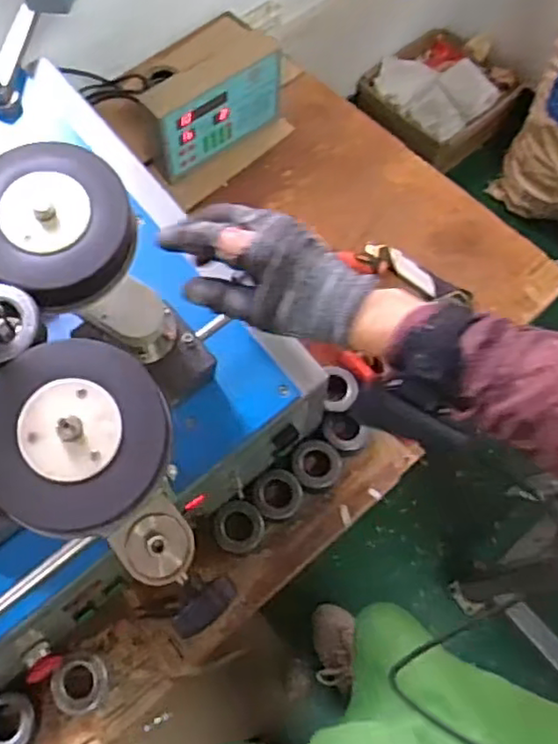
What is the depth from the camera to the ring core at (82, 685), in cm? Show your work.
Opposite edges: (78, 654), (78, 716)
Real size across the line of sight ≈ 7.1 cm
Size in the image = 716 − 654 = 62 px
Focal length ≈ 650 px
Depth = focal length × real size ÷ size in the image = 650 × 7.1 ÷ 62 = 74.4 cm
